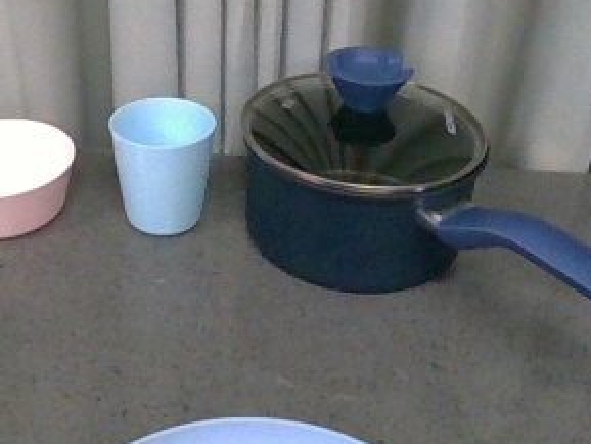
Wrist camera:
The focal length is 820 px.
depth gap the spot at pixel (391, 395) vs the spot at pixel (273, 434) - 7cm.
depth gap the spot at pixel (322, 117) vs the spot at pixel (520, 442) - 12cm.
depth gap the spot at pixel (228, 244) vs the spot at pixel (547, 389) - 9cm.
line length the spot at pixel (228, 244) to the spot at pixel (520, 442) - 23cm.
